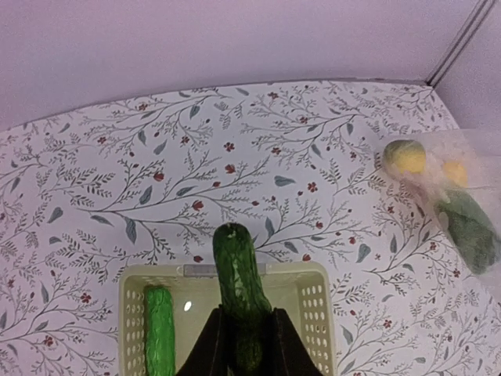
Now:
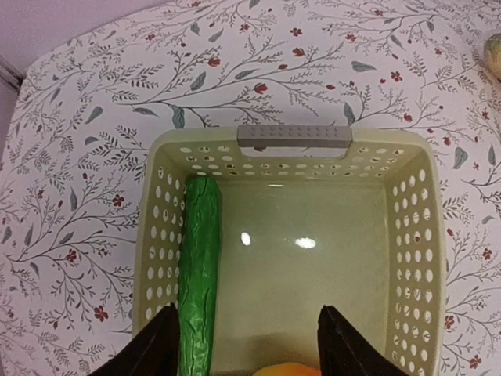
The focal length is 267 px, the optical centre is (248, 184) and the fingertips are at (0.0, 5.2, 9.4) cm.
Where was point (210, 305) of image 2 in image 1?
out of view
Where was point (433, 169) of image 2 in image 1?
[326, 285]
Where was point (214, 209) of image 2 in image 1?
[170, 314]
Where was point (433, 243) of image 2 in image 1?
[326, 335]
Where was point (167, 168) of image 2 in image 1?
[132, 288]
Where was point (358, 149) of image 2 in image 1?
[270, 276]
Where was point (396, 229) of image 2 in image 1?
[305, 319]
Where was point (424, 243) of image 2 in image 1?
[322, 334]
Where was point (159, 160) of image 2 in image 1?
[127, 285]
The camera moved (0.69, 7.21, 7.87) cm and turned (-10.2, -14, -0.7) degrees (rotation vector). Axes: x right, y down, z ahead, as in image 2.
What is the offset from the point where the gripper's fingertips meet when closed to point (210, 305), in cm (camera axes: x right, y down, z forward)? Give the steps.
Same point in image 1: out of view, so can't triangulate
Estimated depth ≈ 21.0 cm
Right of the camera ≈ -3.2 cm
Down from the camera ≈ 10.2 cm
Offset = (right, down, depth) − fingertips = (-3.2, 10.2, 21.0) − (0.0, 5.2, 9.4) = (-3.2, 5.0, 11.6) cm
Between the fingers? no
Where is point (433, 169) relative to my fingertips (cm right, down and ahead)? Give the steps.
Same point in image 1: (326, 285)
Lens distortion: too large to triangulate
Estimated depth ≈ 15.8 cm
Right of the camera ≈ 13.1 cm
Down from the camera ≈ -1.0 cm
Offset = (right, down, depth) − fingertips = (13.1, -1.0, 15.8) − (0.0, 5.2, 9.4) = (13.1, -6.2, 6.4) cm
Between the fingers? no
